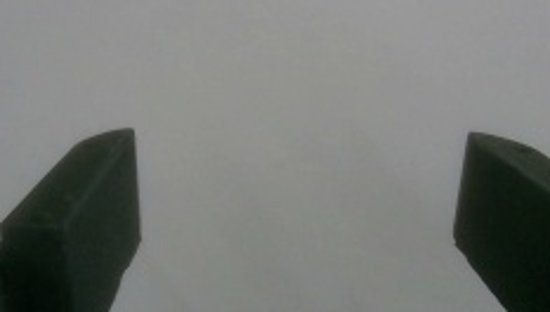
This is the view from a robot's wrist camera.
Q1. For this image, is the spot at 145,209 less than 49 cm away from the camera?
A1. Yes.

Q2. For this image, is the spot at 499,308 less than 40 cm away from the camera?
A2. Yes.

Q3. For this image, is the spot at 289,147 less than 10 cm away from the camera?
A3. No.

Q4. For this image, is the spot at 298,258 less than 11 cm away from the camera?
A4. No.

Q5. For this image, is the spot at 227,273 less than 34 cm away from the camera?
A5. Yes.

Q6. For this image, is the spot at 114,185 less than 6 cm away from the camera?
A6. No.

